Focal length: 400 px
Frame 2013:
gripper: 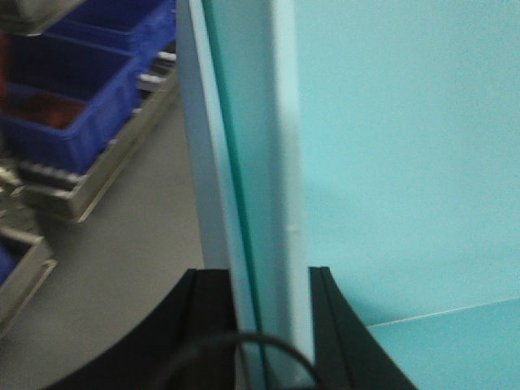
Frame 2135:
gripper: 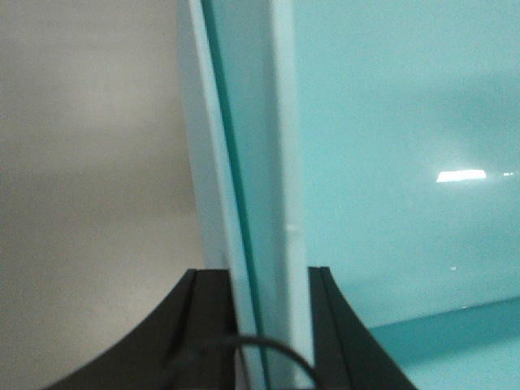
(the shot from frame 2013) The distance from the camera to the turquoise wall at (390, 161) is eight inches.
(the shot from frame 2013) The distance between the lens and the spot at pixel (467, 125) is eight inches.
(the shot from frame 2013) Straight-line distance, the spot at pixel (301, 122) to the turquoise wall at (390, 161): two inches.
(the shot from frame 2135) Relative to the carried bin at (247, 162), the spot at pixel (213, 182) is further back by one inch.
